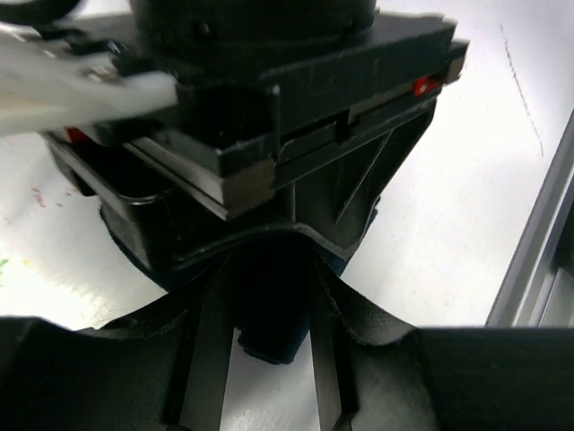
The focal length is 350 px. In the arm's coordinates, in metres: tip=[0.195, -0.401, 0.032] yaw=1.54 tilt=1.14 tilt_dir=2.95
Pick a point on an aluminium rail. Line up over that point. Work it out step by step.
Aluminium rail: pixel (538, 260)
Going straight down, the gripper lands at: (271, 259)
Error right in the picture ~ 0.185 m
Error up in the picture ~ 0.008 m
Picture right, in the arm's axes = (cos(yaw), sin(yaw)) = (cos(1.54), sin(1.54)) = (0.031, 1.000)
Picture up, in the arm's axes = (-sin(yaw), cos(yaw)) = (-1.000, 0.031)
Move = error right * picture right + error up * picture up = 0.185 * (0.031, 1.000) + 0.008 * (-1.000, 0.031) = (-0.002, 0.185) m
Goal = tip + move = (0.195, -0.401) + (-0.002, 0.185) = (0.193, -0.216) m
Length of the move = sqrt((-0.002)**2 + 0.185**2) = 0.185 m
Lined up before the move (within 0.02 m)? 0.185 >= 0.02, so no
